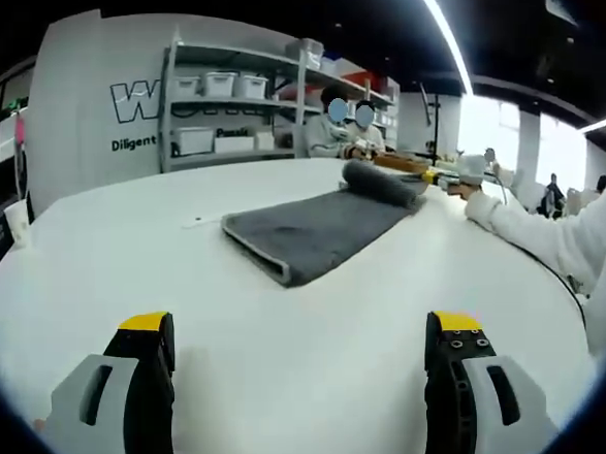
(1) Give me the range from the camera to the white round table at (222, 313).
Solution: 6.2 in
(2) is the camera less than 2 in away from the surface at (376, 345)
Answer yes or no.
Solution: No
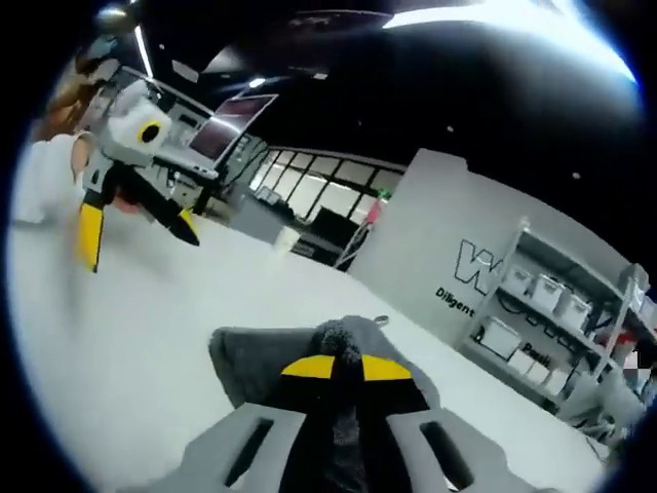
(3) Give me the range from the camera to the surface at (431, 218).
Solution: 100.3 in
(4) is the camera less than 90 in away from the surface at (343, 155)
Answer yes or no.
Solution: No
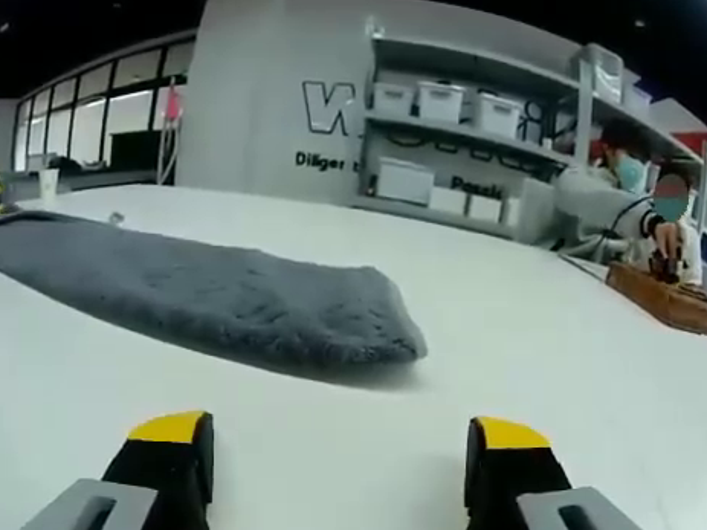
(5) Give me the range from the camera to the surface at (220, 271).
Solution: 10.0 in
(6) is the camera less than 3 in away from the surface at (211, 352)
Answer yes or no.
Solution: No
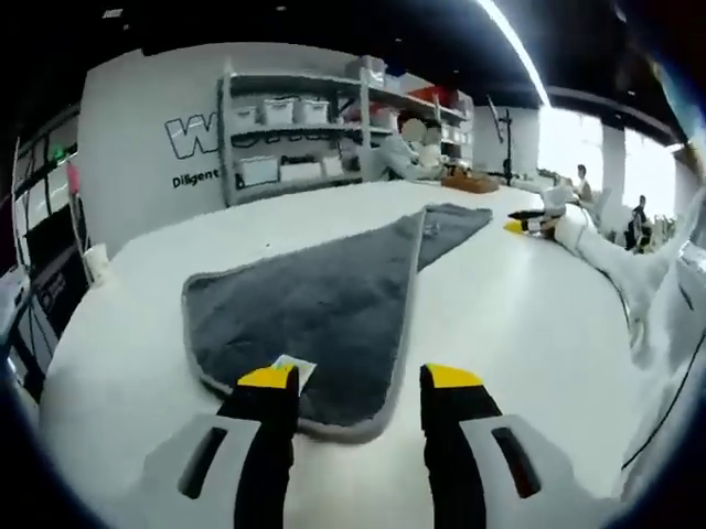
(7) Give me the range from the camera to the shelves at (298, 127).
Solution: 73.3 in
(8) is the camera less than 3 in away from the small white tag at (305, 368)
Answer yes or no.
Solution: No
